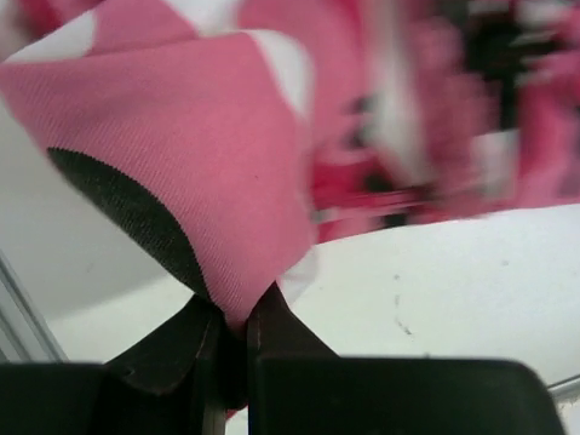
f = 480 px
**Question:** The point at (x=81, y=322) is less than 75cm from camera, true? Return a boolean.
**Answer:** True

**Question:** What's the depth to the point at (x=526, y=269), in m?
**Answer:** The camera is 0.399m from the point at (x=526, y=269).

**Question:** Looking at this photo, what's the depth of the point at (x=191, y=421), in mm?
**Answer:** Approximately 67mm.

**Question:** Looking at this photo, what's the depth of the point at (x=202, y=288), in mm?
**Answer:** About 113mm from the camera.

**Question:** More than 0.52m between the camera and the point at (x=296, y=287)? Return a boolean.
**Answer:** False

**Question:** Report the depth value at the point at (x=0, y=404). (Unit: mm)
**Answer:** That's 28mm.

